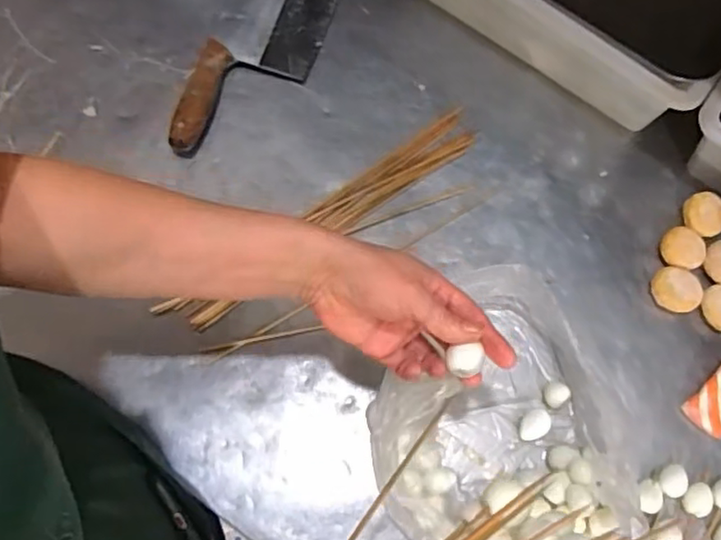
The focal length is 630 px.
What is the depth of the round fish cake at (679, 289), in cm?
59.3
